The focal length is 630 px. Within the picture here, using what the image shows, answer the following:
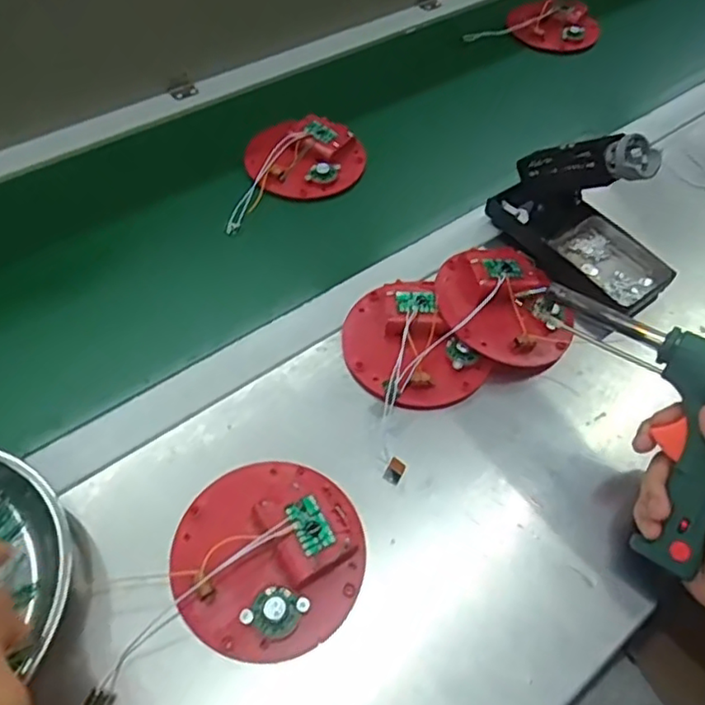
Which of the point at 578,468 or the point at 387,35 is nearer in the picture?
the point at 578,468

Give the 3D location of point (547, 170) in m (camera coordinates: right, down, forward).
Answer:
(0.172, -0.161, 0.546)

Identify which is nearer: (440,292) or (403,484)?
(403,484)

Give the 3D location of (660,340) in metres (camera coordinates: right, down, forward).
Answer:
(0.207, -0.009, 0.420)

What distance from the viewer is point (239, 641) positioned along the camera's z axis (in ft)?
1.26

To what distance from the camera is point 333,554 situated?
15.87 inches

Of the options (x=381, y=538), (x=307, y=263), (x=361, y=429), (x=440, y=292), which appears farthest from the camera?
(x=307, y=263)

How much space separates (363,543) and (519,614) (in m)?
0.11

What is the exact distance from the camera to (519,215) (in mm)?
602

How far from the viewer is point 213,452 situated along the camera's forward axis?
1.531 feet

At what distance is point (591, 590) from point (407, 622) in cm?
12.5

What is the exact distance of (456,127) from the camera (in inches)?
40.50

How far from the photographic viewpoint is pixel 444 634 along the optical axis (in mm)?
402

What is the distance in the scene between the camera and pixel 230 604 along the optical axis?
0.40 meters

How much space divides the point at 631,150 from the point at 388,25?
0.54m

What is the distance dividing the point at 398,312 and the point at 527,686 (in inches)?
10.73

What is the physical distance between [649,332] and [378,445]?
0.671 ft

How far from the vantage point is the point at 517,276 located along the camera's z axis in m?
0.53

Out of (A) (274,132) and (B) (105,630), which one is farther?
(A) (274,132)

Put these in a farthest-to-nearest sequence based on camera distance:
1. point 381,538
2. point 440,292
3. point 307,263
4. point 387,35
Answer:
point 387,35 → point 307,263 → point 440,292 → point 381,538

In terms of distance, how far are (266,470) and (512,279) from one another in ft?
0.83

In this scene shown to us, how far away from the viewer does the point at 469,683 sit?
387 millimetres

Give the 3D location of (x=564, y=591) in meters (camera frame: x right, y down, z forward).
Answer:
(0.139, 0.157, 0.422)
